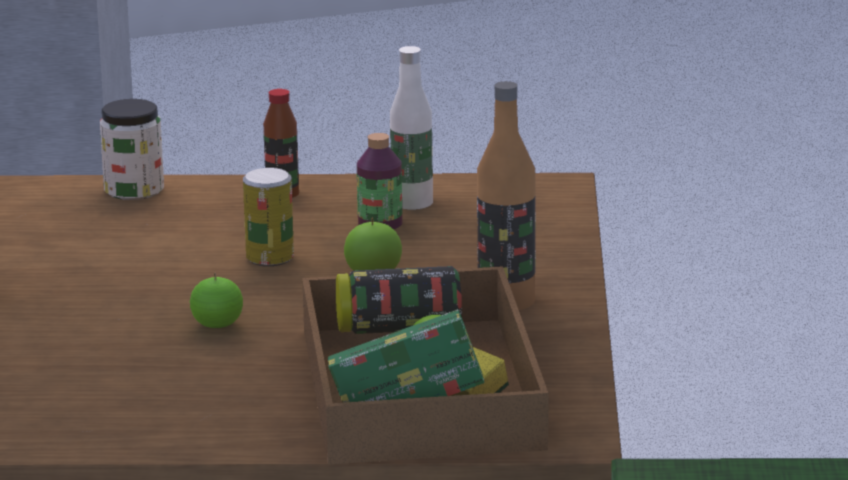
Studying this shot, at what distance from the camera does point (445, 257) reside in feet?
12.47

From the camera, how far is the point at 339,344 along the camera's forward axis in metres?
3.54

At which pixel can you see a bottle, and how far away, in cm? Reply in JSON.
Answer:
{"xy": [281, 137], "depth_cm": 397.4}

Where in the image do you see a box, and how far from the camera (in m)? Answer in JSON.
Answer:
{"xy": [409, 363], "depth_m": 3.234}

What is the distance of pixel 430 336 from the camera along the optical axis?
10.583 feet

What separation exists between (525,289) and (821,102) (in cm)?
288.6

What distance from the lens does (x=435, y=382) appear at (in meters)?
3.24

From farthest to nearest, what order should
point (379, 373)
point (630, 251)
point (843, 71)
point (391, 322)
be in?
point (843, 71) → point (630, 251) → point (391, 322) → point (379, 373)

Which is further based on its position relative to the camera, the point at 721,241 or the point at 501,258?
the point at 721,241

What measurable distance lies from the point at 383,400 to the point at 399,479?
0.10 meters

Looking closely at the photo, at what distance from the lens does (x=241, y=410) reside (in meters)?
3.37

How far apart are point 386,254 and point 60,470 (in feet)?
2.12

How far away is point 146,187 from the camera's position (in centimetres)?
400.8

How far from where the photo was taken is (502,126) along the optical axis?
3.56m

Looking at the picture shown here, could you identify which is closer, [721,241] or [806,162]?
[721,241]

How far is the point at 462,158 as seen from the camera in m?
6.08

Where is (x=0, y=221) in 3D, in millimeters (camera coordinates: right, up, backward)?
(-604, 26, -3947)

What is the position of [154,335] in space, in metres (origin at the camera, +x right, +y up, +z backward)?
(-0.348, -0.123, -3.576)

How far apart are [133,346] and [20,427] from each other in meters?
0.26
